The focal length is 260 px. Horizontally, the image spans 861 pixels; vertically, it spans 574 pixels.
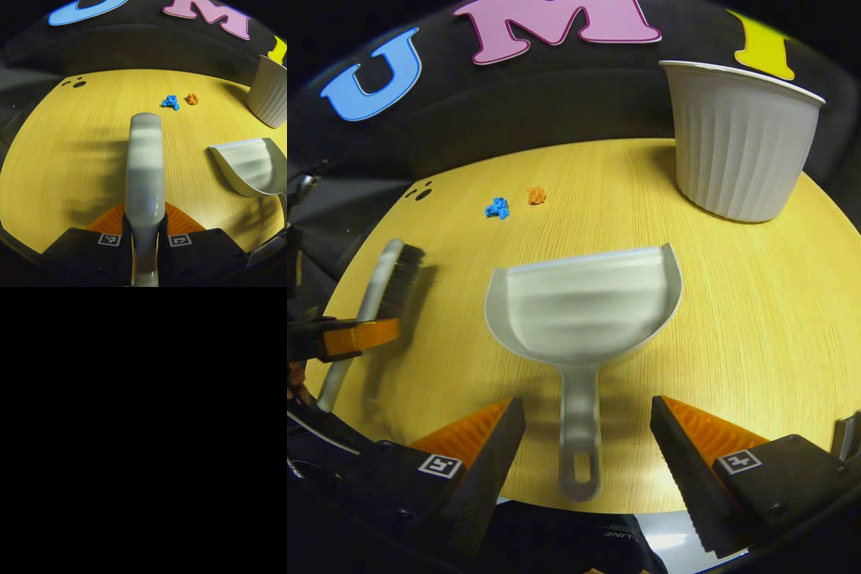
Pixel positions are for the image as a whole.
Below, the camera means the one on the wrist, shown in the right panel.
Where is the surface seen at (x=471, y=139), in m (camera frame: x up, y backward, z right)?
(0.436, -0.523, -0.271)

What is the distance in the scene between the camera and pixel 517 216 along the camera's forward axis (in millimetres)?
399

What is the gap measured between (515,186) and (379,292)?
1.162 ft

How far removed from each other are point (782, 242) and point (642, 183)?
24.9cm

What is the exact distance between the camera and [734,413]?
0.169 meters

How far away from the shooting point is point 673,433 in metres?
0.098

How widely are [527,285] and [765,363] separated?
0.280 meters

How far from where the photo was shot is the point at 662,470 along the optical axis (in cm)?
15.5

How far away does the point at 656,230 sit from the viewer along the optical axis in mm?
318

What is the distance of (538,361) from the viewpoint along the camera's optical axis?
0.231 metres

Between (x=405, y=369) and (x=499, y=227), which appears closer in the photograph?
(x=405, y=369)

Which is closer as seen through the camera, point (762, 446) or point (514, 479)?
point (762, 446)

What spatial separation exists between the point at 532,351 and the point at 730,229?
1.003ft

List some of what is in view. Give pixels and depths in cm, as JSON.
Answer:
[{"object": "white ribbed bin", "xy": [743, 143], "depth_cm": 19.2}, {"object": "grey dustpan", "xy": [582, 306], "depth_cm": 26.9}]

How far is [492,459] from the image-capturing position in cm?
8.6

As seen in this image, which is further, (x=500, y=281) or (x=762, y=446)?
(x=500, y=281)

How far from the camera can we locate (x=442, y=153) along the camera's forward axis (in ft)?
1.827

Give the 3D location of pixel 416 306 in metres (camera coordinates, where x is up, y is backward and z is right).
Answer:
(-0.031, -0.330, -0.238)
